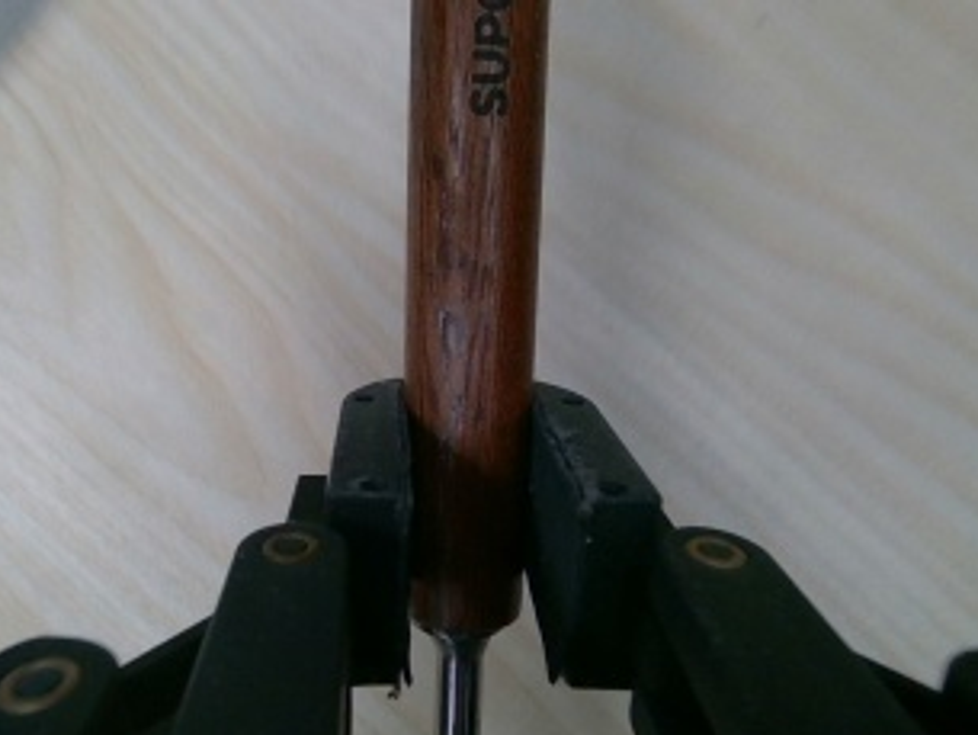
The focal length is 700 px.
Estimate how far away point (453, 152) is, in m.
0.084
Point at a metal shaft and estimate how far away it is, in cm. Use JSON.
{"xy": [463, 649], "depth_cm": 9.1}
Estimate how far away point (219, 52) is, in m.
0.155
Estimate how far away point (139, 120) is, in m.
0.154
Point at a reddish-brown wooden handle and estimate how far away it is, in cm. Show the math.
Location: (476, 120)
Edges: (409, 314), (534, 319)
Size in the image = √((534 − 409)² + (319 − 314)²) = 125 px
Real size ≈ 1.6 cm
Depth = focal length × real size ÷ size in the image = 700 × 1.6 ÷ 125 = 9.0 cm
